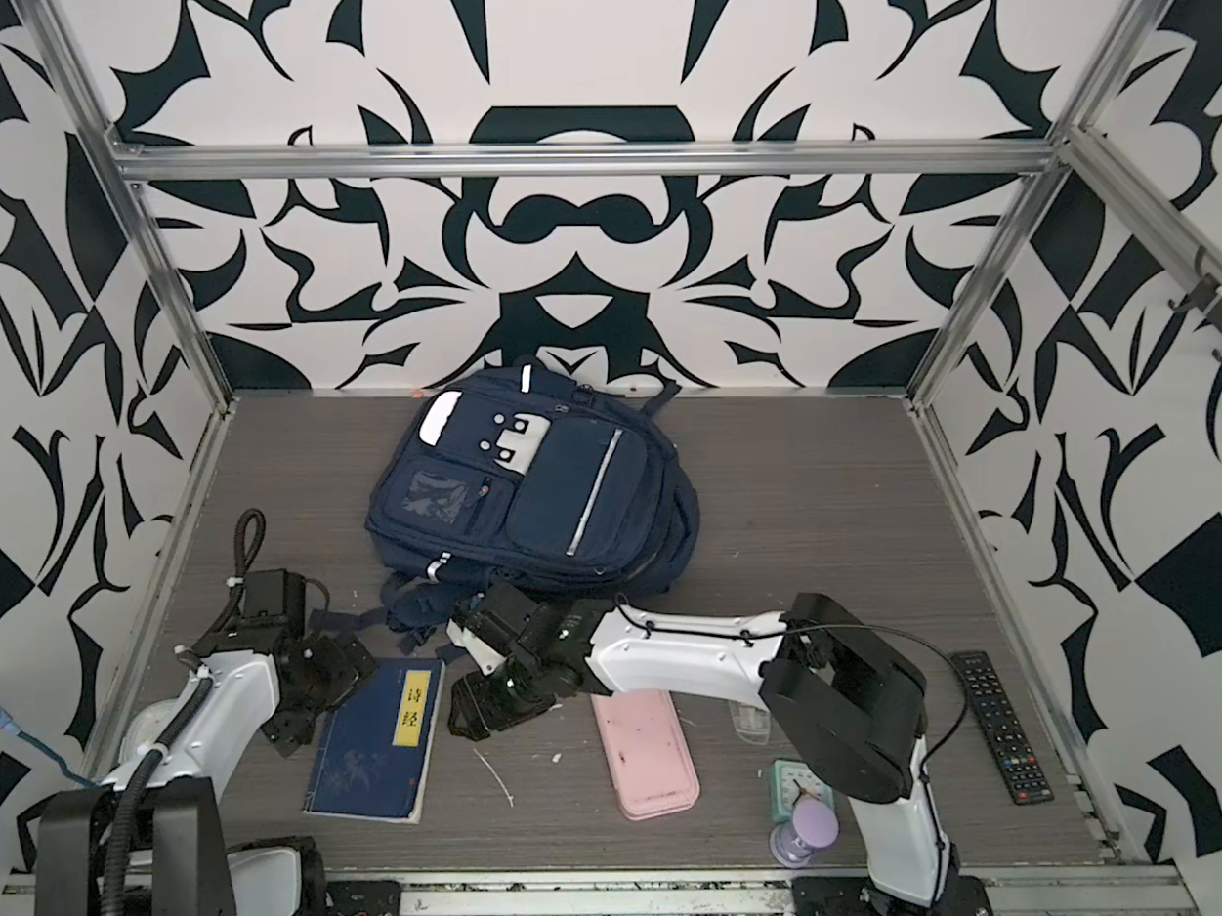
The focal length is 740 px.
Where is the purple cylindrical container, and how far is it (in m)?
(814, 825), 0.731 m
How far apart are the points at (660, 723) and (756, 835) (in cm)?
15.2
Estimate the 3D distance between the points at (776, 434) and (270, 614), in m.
0.873
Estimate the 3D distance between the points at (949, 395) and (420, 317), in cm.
89.3
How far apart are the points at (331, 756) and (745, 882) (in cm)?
47.6
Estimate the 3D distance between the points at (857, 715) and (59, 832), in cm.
50.1
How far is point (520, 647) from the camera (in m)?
0.708
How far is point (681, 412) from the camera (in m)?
1.247
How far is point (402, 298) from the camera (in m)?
1.143
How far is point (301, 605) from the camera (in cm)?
75.2
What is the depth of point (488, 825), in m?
0.819
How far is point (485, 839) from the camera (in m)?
0.812
